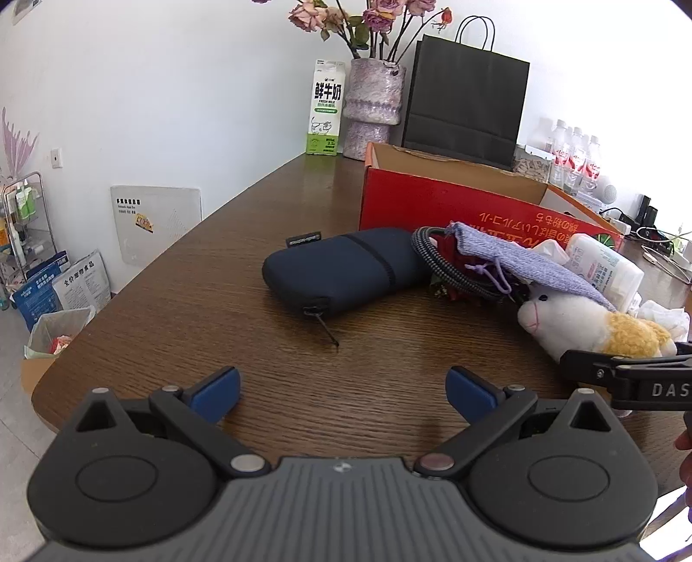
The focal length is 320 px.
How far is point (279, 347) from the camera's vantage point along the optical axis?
0.183 m

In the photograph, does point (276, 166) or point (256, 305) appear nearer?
point (256, 305)

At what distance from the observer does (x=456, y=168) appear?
47.5cm

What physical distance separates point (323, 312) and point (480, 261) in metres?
0.106

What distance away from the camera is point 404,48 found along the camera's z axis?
23.63 inches

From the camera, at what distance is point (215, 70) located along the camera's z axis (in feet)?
2.263

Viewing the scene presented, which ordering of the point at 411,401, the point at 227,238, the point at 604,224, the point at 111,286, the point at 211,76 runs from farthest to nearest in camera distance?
the point at 111,286 → the point at 211,76 → the point at 604,224 → the point at 227,238 → the point at 411,401

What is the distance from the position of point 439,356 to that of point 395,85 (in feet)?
2.054

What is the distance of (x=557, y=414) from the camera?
79 millimetres

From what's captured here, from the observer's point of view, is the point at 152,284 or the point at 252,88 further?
the point at 252,88

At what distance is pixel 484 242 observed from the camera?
195 millimetres

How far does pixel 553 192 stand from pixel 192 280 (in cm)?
54.2

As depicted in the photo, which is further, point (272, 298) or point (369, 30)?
point (369, 30)

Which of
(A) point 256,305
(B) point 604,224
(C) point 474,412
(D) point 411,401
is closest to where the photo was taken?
(C) point 474,412

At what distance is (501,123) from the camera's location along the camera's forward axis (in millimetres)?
584

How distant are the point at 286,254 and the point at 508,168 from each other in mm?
637

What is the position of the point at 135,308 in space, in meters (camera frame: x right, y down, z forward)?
(-0.146, 0.014, 0.192)

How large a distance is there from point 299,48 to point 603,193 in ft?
2.939

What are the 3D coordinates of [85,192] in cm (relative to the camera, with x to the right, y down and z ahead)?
(-102.9, -38.6, 94.0)

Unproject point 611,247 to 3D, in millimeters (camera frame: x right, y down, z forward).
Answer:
(320, -50, 285)

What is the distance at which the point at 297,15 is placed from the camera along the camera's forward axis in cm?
43.2

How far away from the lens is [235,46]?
0.651m

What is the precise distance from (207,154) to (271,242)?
0.721 metres
